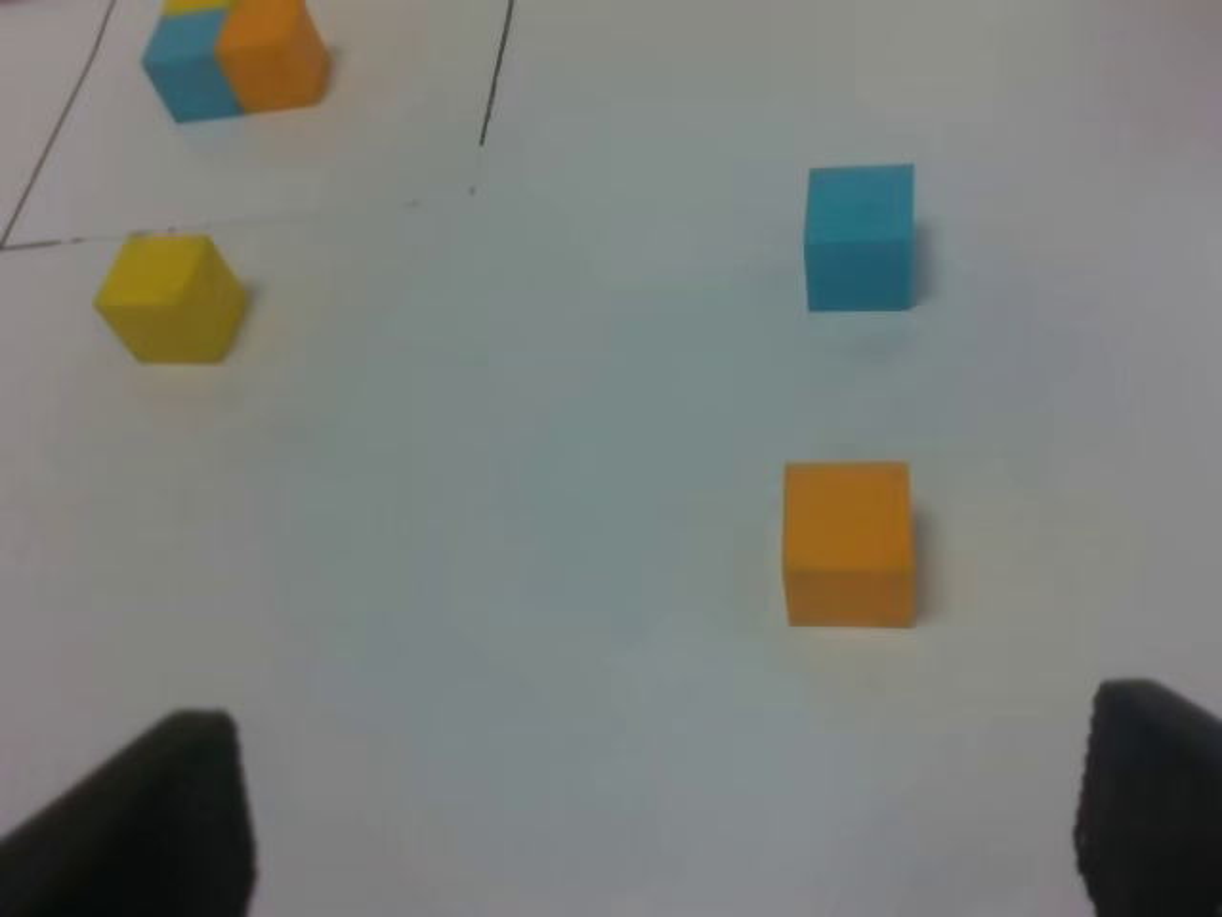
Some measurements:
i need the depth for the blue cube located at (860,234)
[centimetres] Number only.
43.4

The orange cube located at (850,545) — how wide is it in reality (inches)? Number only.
1.6

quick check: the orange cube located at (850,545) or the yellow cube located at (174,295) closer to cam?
orange cube

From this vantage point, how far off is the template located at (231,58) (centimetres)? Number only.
59.5

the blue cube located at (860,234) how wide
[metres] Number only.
0.040

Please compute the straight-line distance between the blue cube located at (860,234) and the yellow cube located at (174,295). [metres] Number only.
0.282

